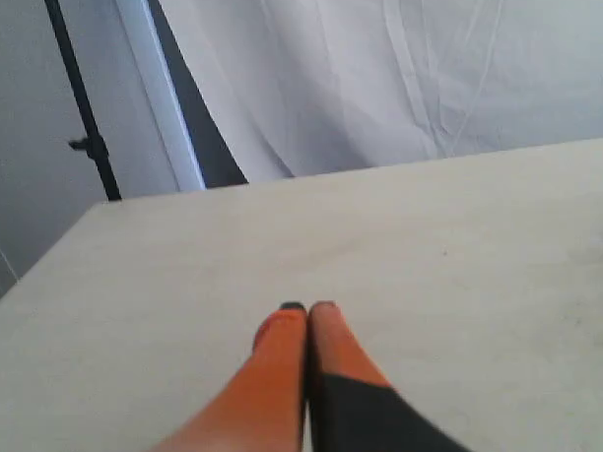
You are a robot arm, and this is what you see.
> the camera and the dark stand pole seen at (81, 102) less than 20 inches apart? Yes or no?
no
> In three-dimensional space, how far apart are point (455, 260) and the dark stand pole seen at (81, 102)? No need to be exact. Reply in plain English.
The Euclidean distance from point (455, 260) to the dark stand pole seen at (81, 102) measures 24 inches.
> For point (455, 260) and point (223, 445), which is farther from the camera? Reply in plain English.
Of point (455, 260) and point (223, 445), the more distant from the viewpoint is point (455, 260).
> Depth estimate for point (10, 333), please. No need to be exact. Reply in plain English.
Point (10, 333) is at a depth of 19 inches.
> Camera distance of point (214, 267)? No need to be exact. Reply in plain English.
Along the camera's viewing axis, point (214, 267) is 20 inches out.
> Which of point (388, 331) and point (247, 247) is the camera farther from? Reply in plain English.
Out of point (388, 331) and point (247, 247), the one further from the camera is point (247, 247).
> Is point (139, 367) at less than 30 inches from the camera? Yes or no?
yes
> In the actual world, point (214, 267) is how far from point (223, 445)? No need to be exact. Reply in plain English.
Going straight from point (214, 267) to point (223, 445) covers 18 inches.
